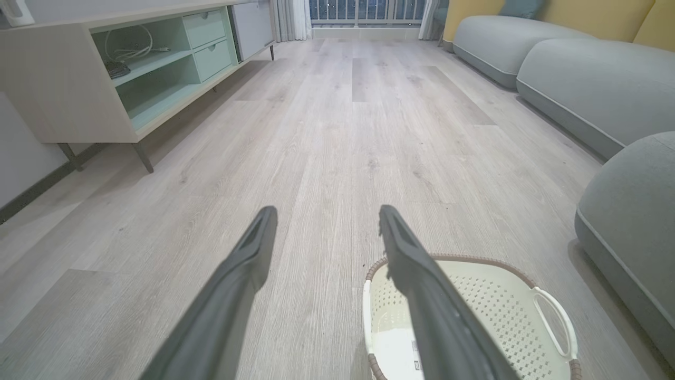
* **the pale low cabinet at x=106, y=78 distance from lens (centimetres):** 74
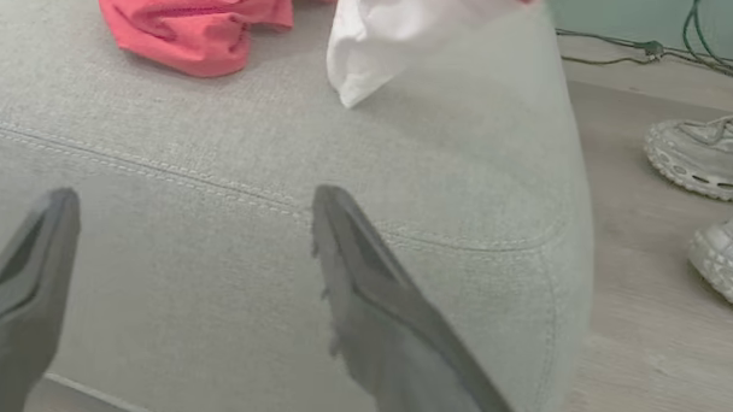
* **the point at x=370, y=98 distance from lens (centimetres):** 41
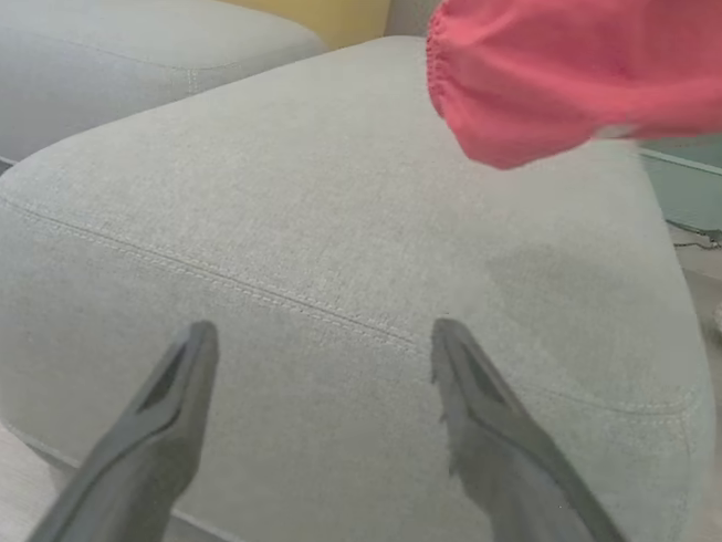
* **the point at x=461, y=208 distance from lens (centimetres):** 44
